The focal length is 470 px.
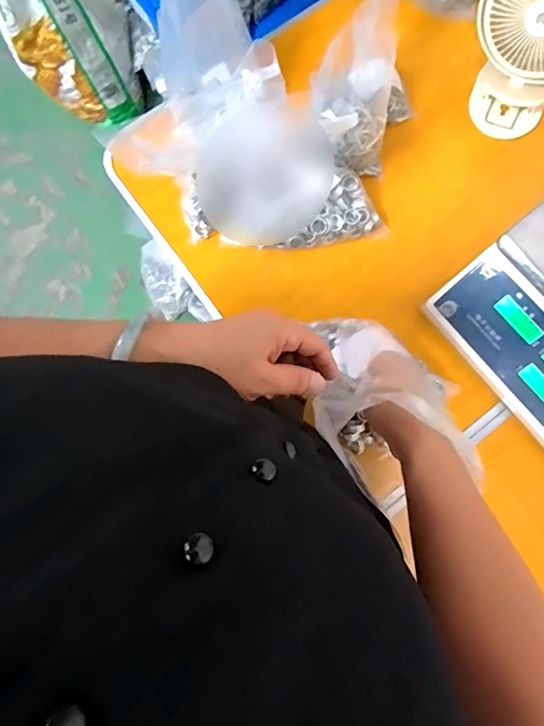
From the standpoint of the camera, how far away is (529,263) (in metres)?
0.454

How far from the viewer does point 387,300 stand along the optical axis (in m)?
0.570

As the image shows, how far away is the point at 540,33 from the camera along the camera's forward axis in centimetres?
45.2

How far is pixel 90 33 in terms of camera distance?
3.678 ft

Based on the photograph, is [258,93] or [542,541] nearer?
[258,93]

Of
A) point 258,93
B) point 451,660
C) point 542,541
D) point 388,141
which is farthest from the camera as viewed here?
point 388,141

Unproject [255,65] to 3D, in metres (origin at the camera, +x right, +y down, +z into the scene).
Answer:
(-0.014, -0.291, 0.417)

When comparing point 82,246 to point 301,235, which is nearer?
point 301,235

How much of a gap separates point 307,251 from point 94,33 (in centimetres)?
100.8

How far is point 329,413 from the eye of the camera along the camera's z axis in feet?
1.329

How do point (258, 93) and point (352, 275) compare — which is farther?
point (352, 275)

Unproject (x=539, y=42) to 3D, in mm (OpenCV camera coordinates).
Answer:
(314, -378, 461)

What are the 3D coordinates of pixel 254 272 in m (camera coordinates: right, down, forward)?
(-0.018, -0.126, 0.604)

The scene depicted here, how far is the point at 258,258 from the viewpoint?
59.4 centimetres

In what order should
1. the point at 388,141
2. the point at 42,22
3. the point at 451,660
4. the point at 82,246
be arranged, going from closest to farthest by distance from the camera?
the point at 451,660 → the point at 388,141 → the point at 42,22 → the point at 82,246

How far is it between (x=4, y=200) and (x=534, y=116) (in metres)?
1.447

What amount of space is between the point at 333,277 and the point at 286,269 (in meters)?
0.062

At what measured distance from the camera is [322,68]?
0.450 meters

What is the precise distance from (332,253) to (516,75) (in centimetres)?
32.4

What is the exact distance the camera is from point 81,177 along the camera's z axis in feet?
4.375

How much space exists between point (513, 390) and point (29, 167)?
4.863 ft

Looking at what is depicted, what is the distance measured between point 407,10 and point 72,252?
1.116 metres

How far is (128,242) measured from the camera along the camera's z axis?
1315mm
